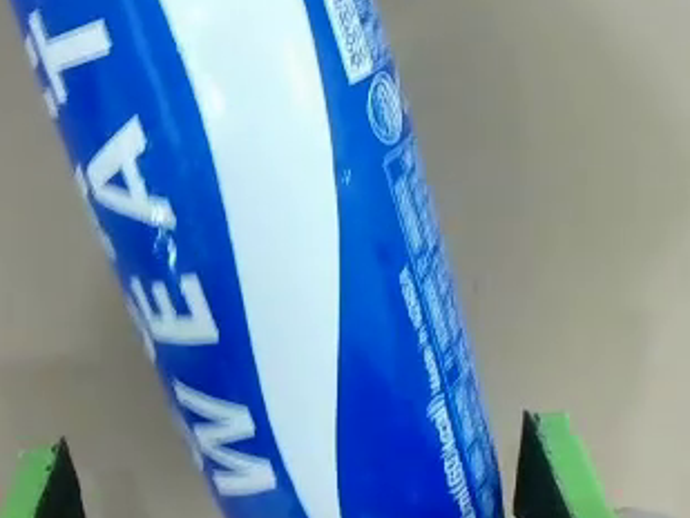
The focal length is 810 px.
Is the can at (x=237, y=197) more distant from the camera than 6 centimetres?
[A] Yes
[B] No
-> A
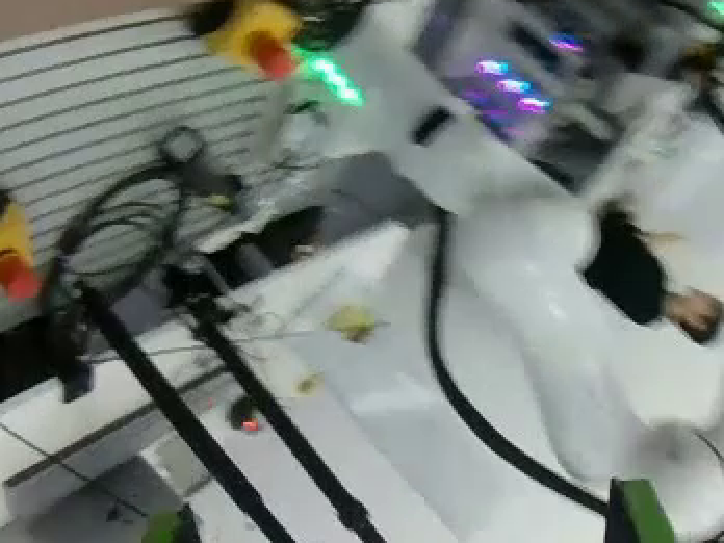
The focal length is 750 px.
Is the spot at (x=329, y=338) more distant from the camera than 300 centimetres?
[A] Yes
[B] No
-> B
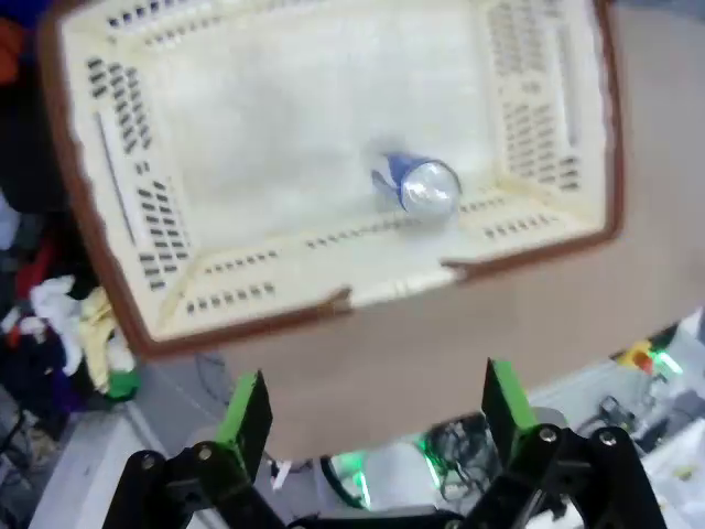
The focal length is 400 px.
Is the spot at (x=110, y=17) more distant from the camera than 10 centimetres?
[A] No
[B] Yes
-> B
